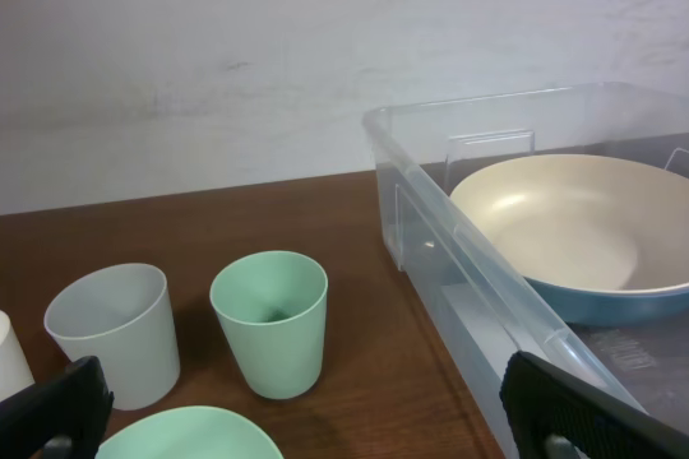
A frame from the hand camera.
**Question:** If this shot were displayed unmirrored, unlike a selfie preview, is the mint-green cup at [271, 287] on the left or right of the white cup at [109, 316]?
**Answer:** right

**Question:** Along the camera's left-right direction, which way would the white cup at [109, 316] have to move to get closer to the mint-green cup at [271, 287]: right or left?
**Answer:** right

